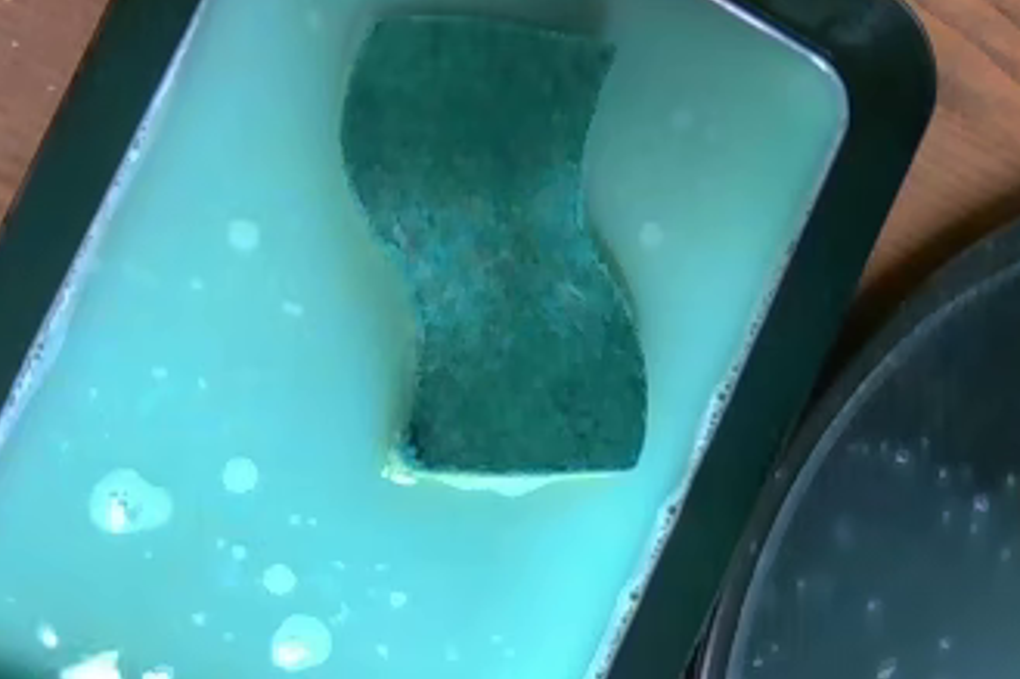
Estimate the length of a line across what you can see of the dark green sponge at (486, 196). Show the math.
True span ≈ 11.2 cm
Edge pixels: (467, 17), (517, 476)
Span in pixels = sqrt((517 - 467)^2 + (476 - 17)^2) = 462 px
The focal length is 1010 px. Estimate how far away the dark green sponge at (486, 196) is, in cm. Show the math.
Depth = focal length * true span / span in pixels = 1010 * 11.2 / 462 = 24.5 cm
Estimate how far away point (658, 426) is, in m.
0.292
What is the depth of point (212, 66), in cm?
25.2
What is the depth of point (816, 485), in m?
0.308
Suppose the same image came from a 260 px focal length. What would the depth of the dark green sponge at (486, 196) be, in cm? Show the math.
Depth = focal length * true span / span in pixels = 260 * 11.2 / 462 = 6.3 cm
